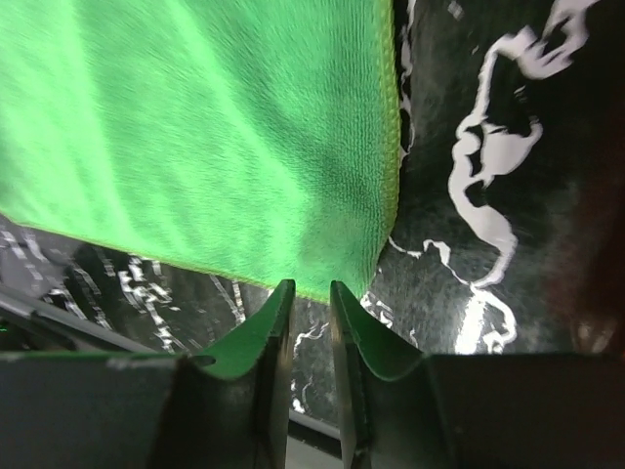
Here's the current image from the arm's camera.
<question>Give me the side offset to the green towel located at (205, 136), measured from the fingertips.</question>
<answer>4.5 cm left</answer>
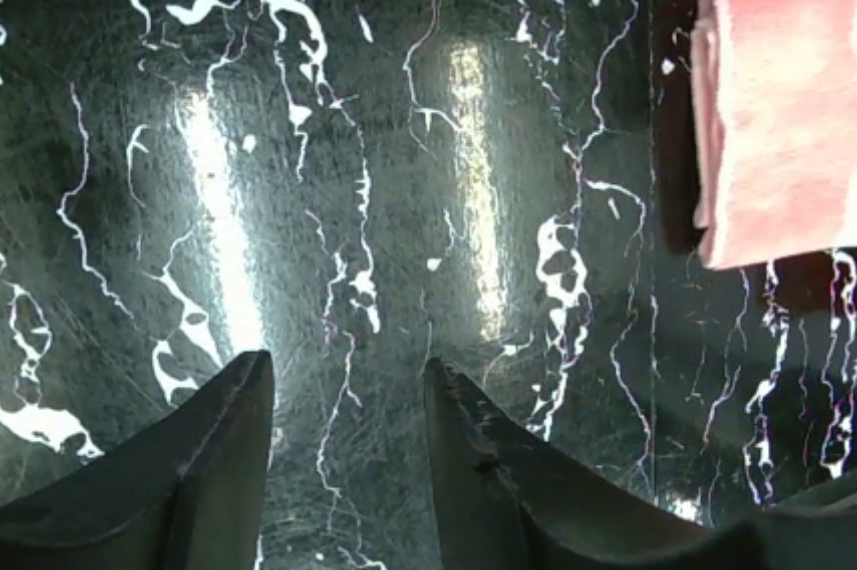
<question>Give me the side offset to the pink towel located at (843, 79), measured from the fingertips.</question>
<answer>20.6 cm right</answer>
